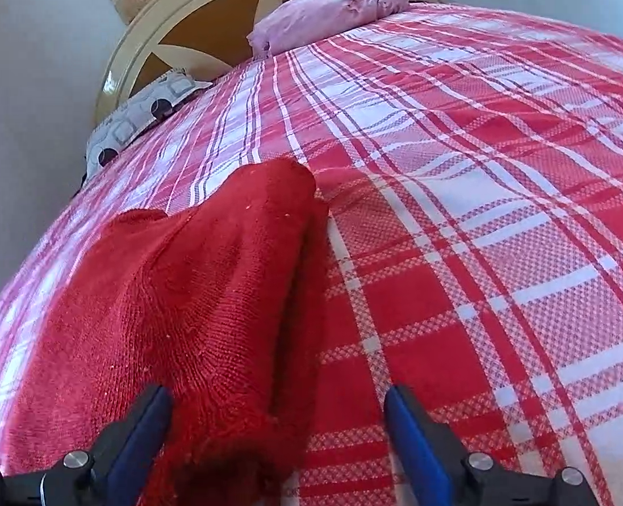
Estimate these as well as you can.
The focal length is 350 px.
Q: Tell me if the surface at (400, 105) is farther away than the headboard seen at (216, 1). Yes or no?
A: No
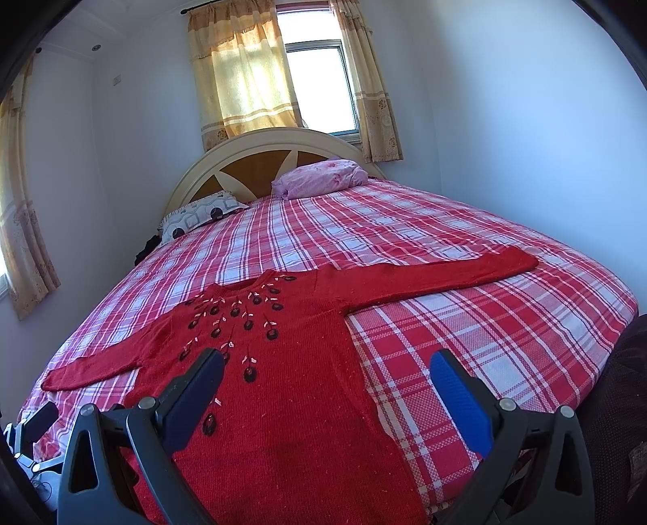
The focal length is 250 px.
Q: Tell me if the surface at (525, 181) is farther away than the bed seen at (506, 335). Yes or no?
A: Yes
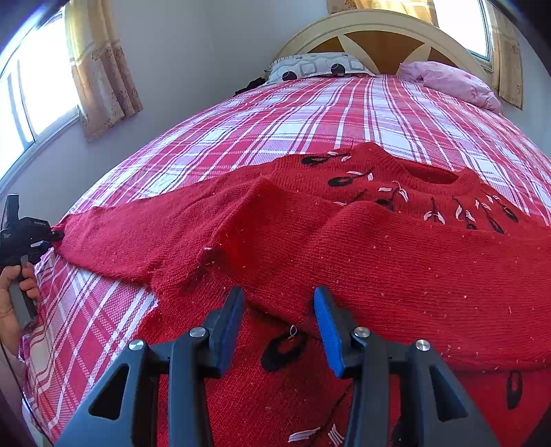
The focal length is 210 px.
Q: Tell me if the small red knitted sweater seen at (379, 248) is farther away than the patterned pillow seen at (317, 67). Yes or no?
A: No
